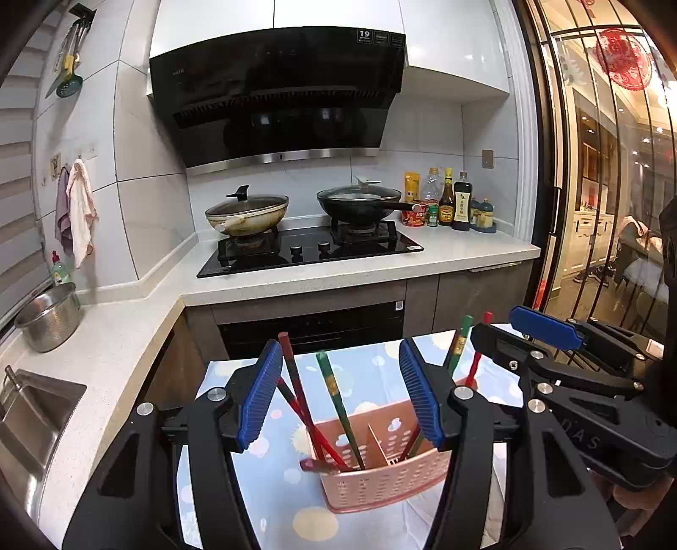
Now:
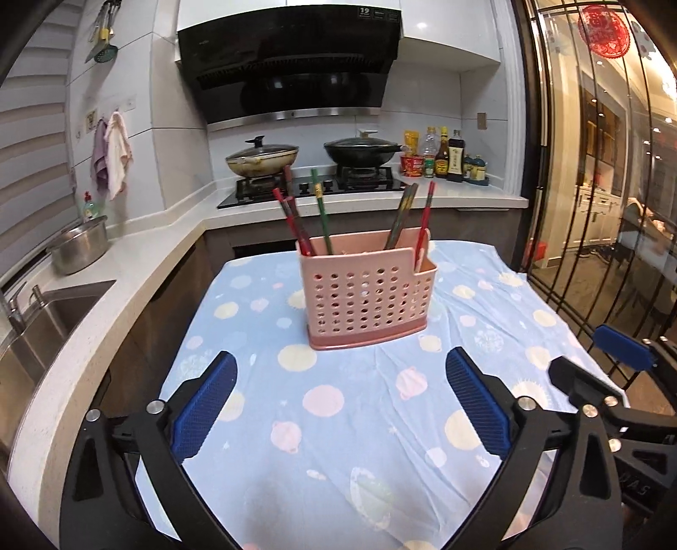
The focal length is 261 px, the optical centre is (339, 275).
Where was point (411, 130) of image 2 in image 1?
[412, 172]
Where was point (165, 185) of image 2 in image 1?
[136, 250]
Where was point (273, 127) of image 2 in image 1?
[261, 171]
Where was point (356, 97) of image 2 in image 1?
[350, 133]
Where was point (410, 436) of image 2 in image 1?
out of view
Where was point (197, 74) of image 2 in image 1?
[174, 109]
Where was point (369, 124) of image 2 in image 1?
[366, 166]
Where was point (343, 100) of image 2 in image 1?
[337, 137]
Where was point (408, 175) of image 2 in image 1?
[410, 225]
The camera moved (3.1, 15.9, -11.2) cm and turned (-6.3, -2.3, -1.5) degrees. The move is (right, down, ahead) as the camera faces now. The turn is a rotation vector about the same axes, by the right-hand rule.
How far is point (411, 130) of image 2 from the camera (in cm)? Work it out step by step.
In image 1: (412, 172)
Lens distortion: too large to triangulate
Depth: about 126.1 cm
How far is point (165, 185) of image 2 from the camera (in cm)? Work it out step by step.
In image 1: (136, 250)
Lens distortion: too large to triangulate
Depth: about 73.1 cm
